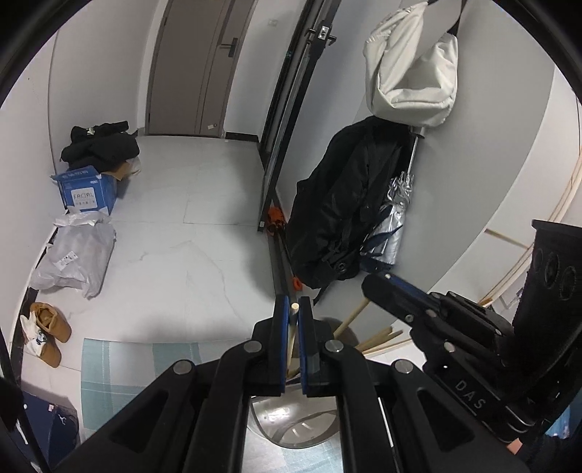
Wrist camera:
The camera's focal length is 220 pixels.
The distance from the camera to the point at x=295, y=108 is 24in.
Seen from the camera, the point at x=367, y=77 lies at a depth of 9in.
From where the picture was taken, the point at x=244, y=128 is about 67in away.
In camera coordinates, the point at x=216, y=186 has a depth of 44in.
